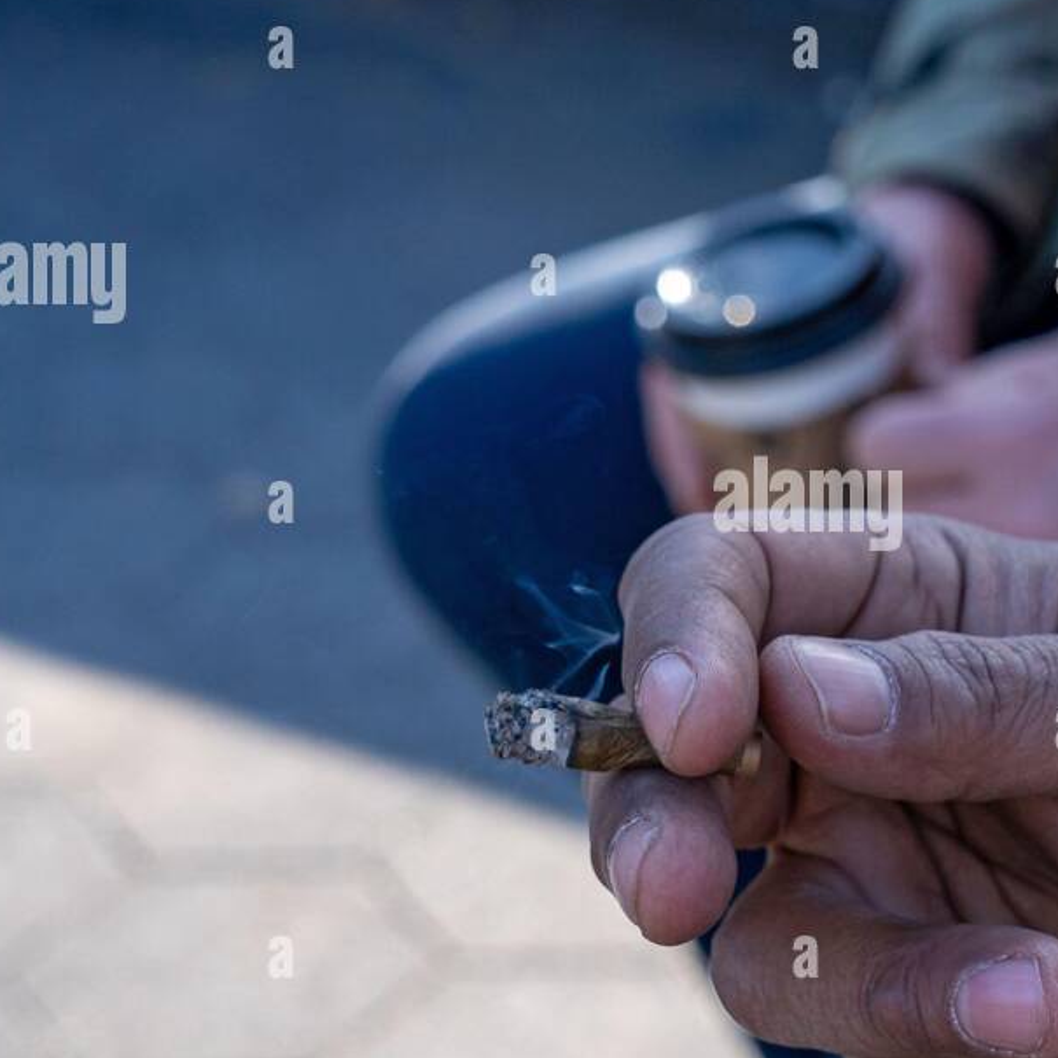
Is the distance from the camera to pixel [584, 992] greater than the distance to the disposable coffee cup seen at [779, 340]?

yes

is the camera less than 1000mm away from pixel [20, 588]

no

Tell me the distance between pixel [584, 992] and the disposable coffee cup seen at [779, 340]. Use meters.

0.668m

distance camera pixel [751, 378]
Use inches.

50.1in

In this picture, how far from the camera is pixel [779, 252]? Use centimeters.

135.5cm

